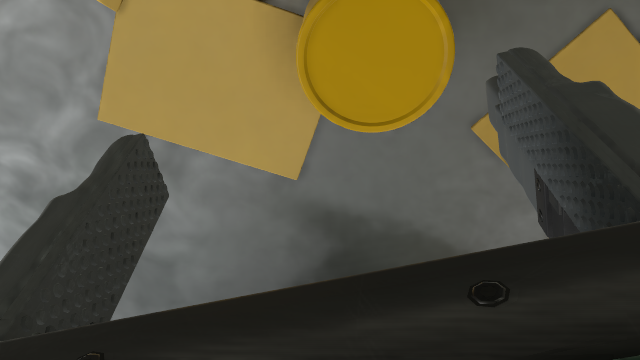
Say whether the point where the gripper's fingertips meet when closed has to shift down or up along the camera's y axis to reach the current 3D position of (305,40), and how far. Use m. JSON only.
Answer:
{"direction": "up", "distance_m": 0.073}

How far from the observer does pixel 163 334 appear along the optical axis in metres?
0.075

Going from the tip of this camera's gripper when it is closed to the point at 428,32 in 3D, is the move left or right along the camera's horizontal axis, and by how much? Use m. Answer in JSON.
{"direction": "right", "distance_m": 0.069}

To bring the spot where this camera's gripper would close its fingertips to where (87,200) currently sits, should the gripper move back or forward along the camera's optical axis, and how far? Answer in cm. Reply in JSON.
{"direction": "back", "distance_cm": 3.7}

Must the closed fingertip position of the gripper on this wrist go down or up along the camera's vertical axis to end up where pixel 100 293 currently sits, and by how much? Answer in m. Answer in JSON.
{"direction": "down", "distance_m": 0.043}

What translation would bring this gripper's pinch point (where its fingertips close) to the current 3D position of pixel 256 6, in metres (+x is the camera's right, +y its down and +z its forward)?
(-0.050, -0.119, 0.268)

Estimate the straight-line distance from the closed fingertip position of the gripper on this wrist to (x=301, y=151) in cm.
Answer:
32.4

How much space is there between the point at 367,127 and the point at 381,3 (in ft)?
0.271

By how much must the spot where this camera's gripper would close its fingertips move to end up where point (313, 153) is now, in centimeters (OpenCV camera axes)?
(-0.7, -0.7, 32.8)

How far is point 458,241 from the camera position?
553 millimetres

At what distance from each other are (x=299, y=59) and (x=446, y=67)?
97mm

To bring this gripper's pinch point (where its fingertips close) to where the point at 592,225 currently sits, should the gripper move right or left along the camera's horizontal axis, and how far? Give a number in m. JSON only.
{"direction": "right", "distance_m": 0.054}

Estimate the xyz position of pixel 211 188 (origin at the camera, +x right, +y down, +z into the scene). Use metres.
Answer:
(-0.099, 0.008, 0.530)

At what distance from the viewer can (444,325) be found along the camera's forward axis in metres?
0.065

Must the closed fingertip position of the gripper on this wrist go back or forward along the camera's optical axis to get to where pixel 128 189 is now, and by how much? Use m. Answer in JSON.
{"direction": "back", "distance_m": 0.021}

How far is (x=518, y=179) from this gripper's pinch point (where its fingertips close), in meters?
0.102

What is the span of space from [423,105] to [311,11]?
98mm

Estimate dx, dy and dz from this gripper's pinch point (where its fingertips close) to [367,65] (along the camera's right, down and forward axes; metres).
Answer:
(0.030, -0.059, 0.198)

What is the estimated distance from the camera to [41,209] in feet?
1.778

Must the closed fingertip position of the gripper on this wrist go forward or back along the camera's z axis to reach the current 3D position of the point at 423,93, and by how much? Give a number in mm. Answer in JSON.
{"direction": "forward", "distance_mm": 208}
